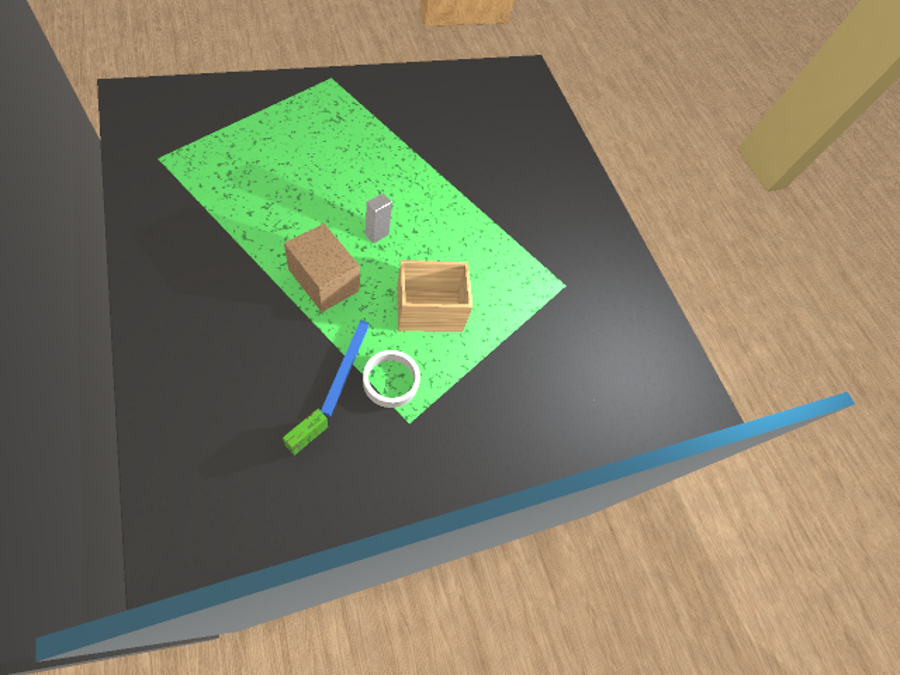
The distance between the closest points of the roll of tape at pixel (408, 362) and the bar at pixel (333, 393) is 2.3 cm.
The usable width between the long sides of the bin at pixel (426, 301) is 7.9 cm.
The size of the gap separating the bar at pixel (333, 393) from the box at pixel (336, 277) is 5.5 cm.
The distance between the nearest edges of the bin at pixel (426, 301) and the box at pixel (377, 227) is 10.3 cm.
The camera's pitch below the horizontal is 61°.
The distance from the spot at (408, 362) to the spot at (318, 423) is 18.0 cm.
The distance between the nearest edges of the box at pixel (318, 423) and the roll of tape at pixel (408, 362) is 7.9 cm.
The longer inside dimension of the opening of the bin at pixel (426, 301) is 10.4 cm.
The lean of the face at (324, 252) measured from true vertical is 90°.
